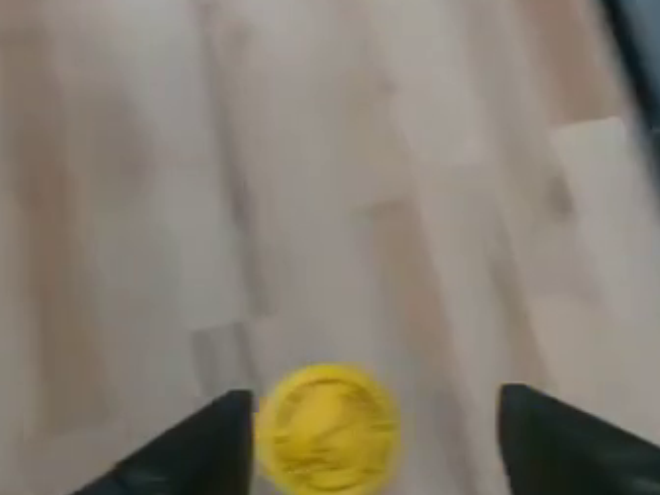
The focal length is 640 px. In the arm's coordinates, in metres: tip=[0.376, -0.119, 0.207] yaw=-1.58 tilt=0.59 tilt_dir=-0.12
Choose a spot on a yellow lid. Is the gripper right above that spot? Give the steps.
Yellow lid: pixel (327, 435)
Where the gripper would land: (320, 431)
Offset right in the picture ≈ 0.002 m
Offset up in the picture ≈ -0.001 m
Picture right, in the arm's axes = (cos(yaw), sin(yaw)) = (cos(-1.58), sin(-1.58)) = (-0.009, -1.000)
Picture up, in the arm's axes = (-sin(yaw), cos(yaw)) = (1.000, -0.009)
Move = offset right * picture right + offset up * picture up = 0.002 * (-0.009, -1.000) + (-0.001) * (1.000, -0.009) = (-0.001, -0.002) m
Target = tip + move = (0.376, -0.119) + (-0.001, -0.002) = (0.375, -0.121) m
Distance to move = sqrt((-0.001)^2 + (-0.002)^2) = 0.002 m
Lined up (within 0.02 m)? 0.002 < 0.02, so yes
